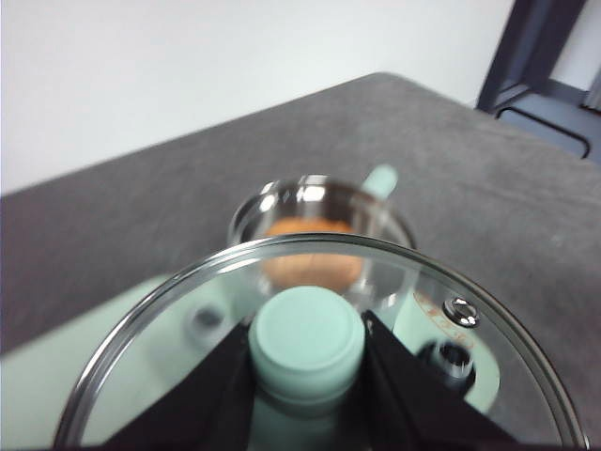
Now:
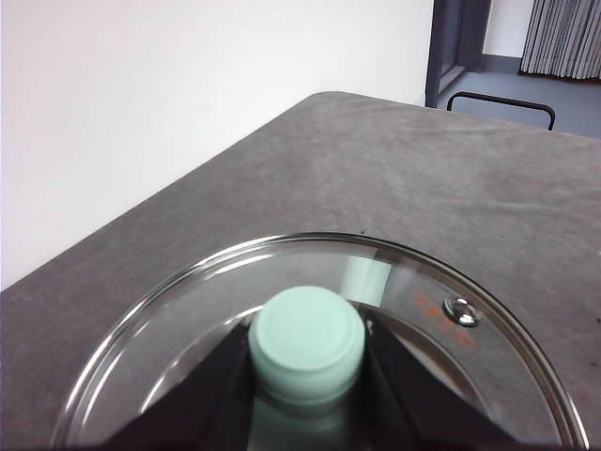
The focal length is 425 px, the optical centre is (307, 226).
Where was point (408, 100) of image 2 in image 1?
[463, 100]
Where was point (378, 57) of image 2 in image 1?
[441, 55]
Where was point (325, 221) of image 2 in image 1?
[358, 167]
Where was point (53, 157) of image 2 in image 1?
[180, 69]
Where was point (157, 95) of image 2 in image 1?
[259, 42]
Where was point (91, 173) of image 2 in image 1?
[200, 88]
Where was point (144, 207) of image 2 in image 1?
[227, 124]
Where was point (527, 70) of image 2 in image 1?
[588, 105]
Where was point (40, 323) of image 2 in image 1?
[150, 179]
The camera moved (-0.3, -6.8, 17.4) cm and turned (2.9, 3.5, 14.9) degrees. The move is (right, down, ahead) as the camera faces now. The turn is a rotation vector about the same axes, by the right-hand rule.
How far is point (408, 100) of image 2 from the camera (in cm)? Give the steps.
Match in image 1: (463, 100)
Lens distortion: small
Corrected for the turn = (463, 100) rotated by (-2.9, -3.5, -14.9) degrees = (399, 94)
Parallax in x = 399 − 408 = -9 px, too small to triangulate
Depth ≈ 130.4 cm
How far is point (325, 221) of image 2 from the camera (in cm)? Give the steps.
Match in image 1: (358, 167)
Lens distortion: small
Corrected for the turn = (358, 167) rotated by (-2.9, -3.5, -14.9) degrees = (318, 181)
Parallax in y = 181 − 221 = -40 px
Pixels from centre = 181 − 226 = -45 px
Depth = (focal length × move down − pixels from centre × move ahead) / parallax = (425 × (-6.8) − (-45) × 17.4) / (-40) = (-2890 − (-783)) / (-40) = -2107 / (-40) = 52.7 cm
